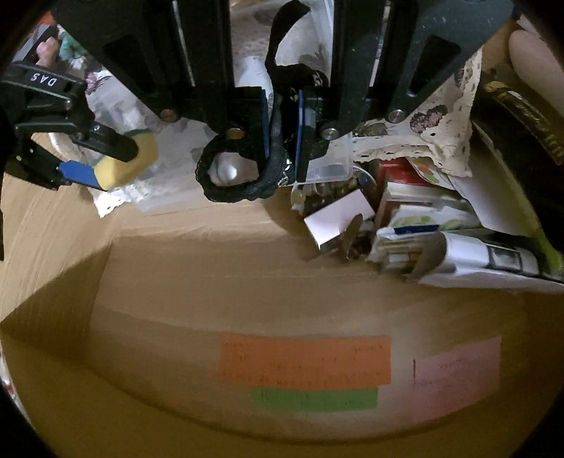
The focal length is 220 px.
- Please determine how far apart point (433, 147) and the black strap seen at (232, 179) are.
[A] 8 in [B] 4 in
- A
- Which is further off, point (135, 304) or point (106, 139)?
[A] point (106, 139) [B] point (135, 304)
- B
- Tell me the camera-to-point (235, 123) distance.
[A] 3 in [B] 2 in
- A
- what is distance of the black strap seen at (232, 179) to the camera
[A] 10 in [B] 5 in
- B
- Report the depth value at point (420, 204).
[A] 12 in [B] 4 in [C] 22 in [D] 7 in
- D
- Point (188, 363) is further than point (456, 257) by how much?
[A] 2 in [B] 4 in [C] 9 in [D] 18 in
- B
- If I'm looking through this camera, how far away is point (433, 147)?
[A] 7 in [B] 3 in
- A
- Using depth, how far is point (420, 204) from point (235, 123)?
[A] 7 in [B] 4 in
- A
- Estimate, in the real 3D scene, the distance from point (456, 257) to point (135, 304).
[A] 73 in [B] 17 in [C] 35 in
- B
